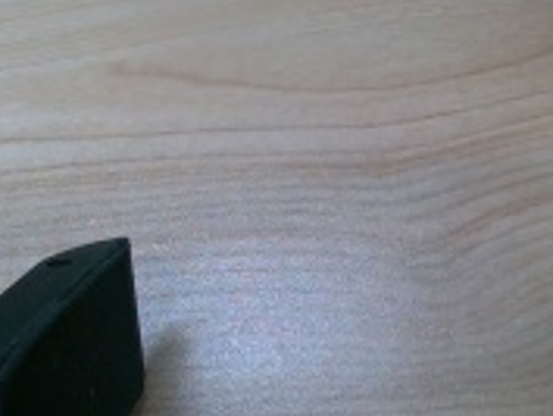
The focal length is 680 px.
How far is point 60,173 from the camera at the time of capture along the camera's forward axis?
0.407 ft

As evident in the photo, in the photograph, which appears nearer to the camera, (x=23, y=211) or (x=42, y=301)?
(x=42, y=301)

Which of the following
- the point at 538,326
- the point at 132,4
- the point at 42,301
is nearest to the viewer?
the point at 42,301

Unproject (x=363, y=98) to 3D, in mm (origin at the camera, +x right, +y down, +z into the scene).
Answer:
(17, -20, 127)

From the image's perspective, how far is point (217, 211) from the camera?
0.384 ft

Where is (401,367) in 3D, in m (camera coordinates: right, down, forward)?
(0.019, 0.024, 0.098)

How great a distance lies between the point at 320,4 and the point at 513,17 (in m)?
0.039

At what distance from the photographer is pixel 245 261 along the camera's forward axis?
0.111 meters

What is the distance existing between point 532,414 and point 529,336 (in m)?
0.012

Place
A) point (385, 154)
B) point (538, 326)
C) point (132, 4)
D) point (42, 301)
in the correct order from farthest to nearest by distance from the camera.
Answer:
point (132, 4), point (385, 154), point (538, 326), point (42, 301)

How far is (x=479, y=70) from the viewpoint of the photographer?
0.128 m

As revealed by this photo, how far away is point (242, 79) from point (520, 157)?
0.054 metres

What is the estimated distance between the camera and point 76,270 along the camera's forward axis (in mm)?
80

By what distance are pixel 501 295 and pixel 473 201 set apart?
0.018 m

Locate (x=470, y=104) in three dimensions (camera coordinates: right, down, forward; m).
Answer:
(0.036, -0.019, 0.124)

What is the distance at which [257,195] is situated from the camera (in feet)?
0.386

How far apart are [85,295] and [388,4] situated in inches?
3.65

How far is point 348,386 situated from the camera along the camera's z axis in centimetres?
9.8

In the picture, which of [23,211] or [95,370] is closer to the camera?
[95,370]

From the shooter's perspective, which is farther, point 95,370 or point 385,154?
point 385,154

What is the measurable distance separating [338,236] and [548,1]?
2.75 inches

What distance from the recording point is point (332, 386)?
9.9cm

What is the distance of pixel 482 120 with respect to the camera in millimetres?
122
